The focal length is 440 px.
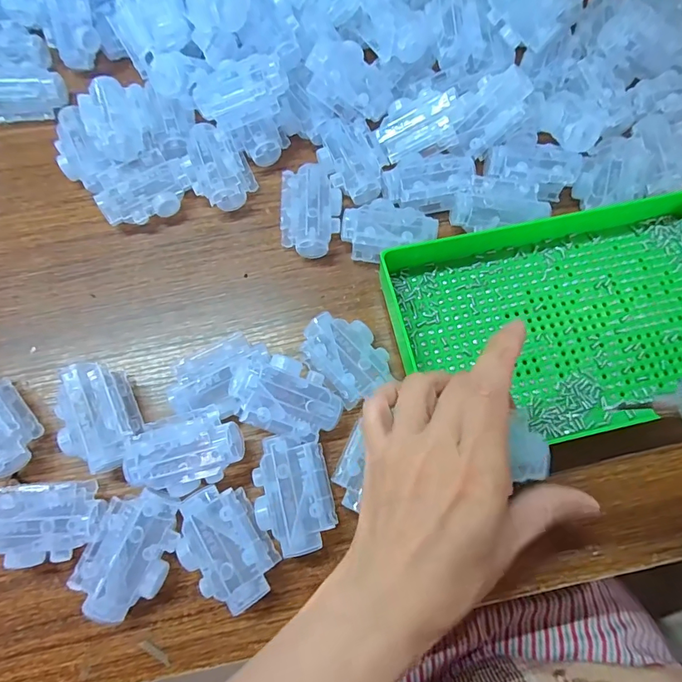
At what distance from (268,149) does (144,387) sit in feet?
0.674

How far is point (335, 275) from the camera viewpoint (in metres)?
0.335

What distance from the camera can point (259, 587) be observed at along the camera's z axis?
252mm

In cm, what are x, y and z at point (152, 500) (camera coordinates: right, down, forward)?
(-11.3, 9.6, 26.4)

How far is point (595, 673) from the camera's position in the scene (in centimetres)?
32.4

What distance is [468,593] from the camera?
0.199m

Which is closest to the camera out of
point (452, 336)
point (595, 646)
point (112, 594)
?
point (112, 594)

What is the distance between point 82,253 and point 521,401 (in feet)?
1.116

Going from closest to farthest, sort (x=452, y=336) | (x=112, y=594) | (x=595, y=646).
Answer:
(x=112, y=594)
(x=452, y=336)
(x=595, y=646)

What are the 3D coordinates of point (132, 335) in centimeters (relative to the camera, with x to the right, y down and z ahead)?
(-15.0, -0.4, 31.8)

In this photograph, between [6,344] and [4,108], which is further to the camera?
[4,108]

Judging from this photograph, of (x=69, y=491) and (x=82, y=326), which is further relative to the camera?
(x=82, y=326)

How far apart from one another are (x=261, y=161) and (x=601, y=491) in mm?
344

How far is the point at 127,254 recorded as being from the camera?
0.338 m

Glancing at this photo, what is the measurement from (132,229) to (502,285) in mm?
287

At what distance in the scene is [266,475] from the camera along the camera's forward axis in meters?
0.266

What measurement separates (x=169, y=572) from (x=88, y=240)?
0.248 metres

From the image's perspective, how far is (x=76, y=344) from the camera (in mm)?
315

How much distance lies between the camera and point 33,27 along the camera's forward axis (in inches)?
14.44

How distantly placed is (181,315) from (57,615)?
19.9 centimetres

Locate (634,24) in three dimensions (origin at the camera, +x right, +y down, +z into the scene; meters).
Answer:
(0.235, -0.252, 0.351)

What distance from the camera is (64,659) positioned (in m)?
0.255

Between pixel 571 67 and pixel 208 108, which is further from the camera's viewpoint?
pixel 571 67
